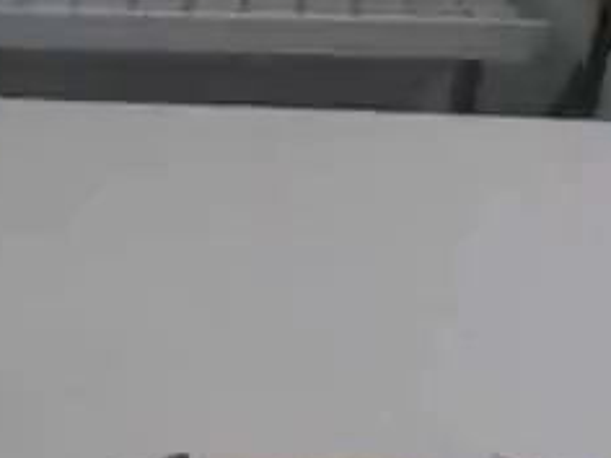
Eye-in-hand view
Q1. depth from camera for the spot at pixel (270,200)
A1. 377 millimeters.

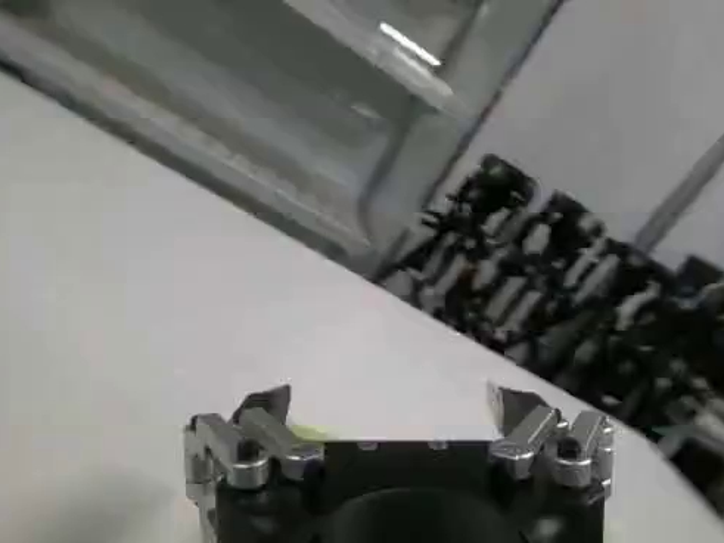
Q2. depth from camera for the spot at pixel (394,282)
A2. 1485 millimeters.

